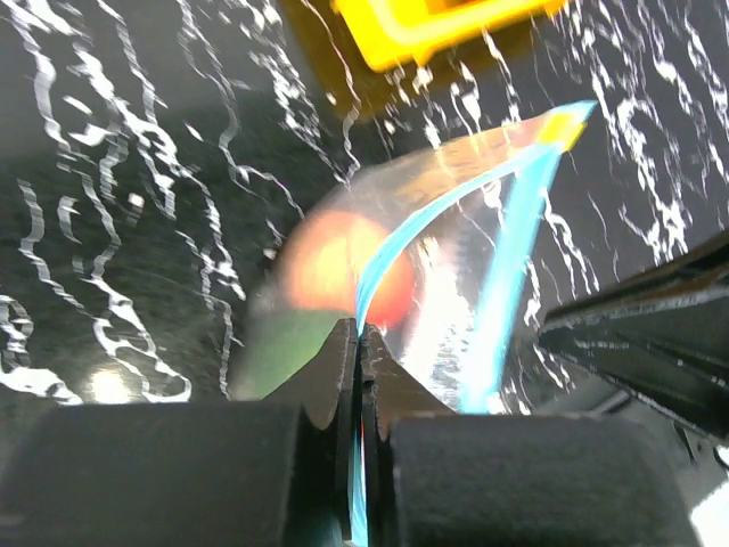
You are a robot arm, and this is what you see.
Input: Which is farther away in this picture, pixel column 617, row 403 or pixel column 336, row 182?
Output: Pixel column 617, row 403
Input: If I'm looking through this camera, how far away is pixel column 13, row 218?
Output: 26.0 centimeters
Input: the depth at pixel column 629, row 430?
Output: 3.5 centimeters
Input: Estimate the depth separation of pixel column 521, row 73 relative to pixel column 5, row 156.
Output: 13.0 centimeters
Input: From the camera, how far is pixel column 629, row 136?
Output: 42.7 centimeters
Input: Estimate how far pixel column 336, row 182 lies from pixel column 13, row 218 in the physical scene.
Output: 20.2 centimeters
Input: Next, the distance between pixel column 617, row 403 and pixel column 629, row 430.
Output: 41.5 centimeters
